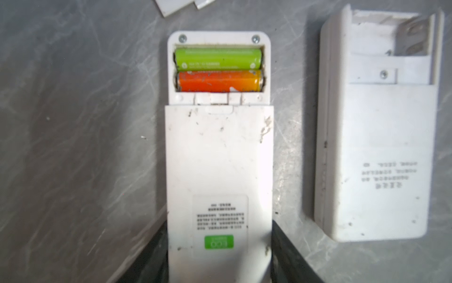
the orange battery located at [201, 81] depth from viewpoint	3 inches
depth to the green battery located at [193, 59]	3 inches
